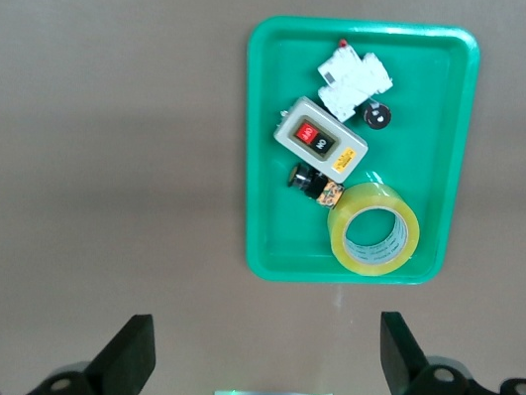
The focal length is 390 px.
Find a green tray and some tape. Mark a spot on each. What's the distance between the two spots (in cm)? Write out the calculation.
Green tray: pixel (432, 61), depth ≈ 45.8 cm
Tape: pixel (379, 259), depth ≈ 50.0 cm
Difference in the image plane ≈ 25.2 cm
Depth difference = 50.0 - 45.8 = 4.2 cm
Total distance = sqrt(difference in the image plane^2 + depth difference^2) = sqrt(25.2^2 + 4.2^2) = 25.5 cm
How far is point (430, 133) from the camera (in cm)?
48.6
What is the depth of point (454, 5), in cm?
44.1
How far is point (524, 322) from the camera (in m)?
0.579
